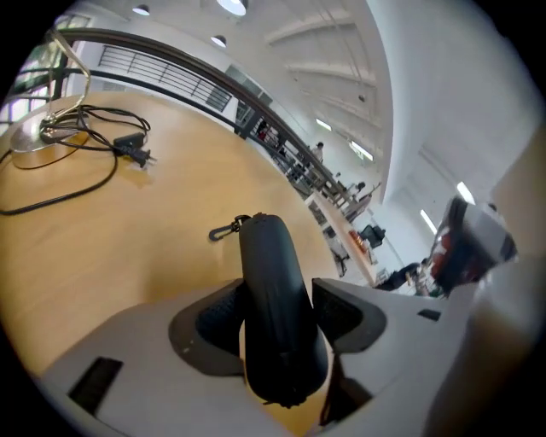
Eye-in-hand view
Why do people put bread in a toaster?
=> They do it to make the bread warm, brown and crisp.
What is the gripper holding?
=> A black cylindrical pouch or case.
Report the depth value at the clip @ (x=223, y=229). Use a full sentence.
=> In this image, the depth of the clip @ (x=223, y=229) is roughly 19.7 cm.
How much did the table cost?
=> I can't tell the table's price from a photo.
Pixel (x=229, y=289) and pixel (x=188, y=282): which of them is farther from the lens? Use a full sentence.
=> Of pixel (x=229, y=289) and pixel (x=188, y=282), the one farther from the camera is pixel (x=188, y=282).
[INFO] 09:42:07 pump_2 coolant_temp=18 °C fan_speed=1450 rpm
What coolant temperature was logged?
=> The logged coolant temperature was 18 °C.
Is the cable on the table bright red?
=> No, it's black.
